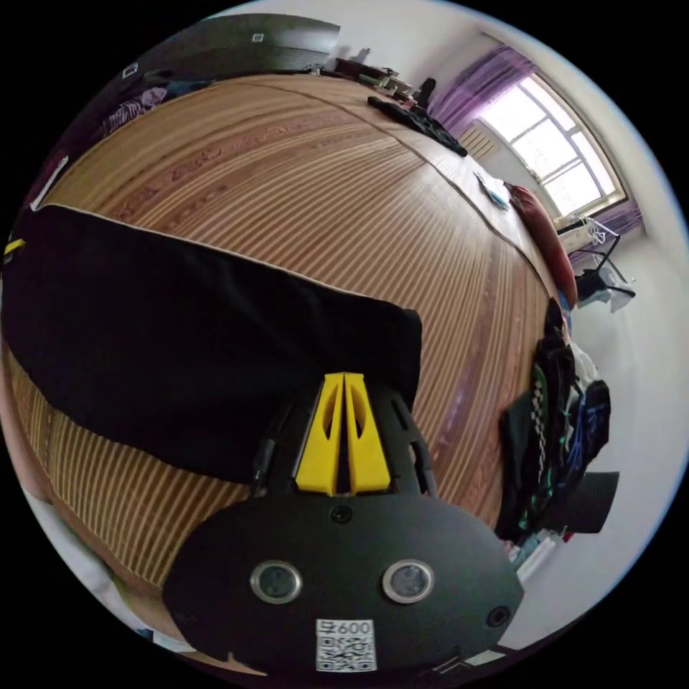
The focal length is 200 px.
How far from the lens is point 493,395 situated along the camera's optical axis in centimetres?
36.0

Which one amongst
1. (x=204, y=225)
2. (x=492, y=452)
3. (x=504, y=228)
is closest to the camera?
(x=204, y=225)

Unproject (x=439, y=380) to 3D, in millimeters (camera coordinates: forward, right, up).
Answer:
(334, 177, -46)

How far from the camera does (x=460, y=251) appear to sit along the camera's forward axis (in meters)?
0.441

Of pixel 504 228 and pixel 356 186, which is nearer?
pixel 356 186

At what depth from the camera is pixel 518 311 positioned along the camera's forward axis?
466mm

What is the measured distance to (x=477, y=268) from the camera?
17.79 inches

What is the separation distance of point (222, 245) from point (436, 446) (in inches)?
18.40

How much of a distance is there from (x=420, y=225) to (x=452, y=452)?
0.493 meters

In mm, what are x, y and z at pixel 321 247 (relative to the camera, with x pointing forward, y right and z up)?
(302, -29, 172)

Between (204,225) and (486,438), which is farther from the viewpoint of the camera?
(486,438)

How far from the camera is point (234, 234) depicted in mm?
255

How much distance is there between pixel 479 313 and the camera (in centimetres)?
40.8

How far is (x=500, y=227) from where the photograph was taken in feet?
1.961

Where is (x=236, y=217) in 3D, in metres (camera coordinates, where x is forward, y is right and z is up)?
(0.259, -0.167, 0.221)

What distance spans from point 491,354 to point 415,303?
22.9 cm

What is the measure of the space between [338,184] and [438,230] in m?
0.270

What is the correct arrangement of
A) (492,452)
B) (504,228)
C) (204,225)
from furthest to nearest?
(504,228)
(492,452)
(204,225)

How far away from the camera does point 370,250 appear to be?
0.334 metres

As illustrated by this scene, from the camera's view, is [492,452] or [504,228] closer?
[492,452]

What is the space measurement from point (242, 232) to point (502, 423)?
2.003ft

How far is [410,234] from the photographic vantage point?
1.256ft

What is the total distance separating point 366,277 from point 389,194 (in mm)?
272
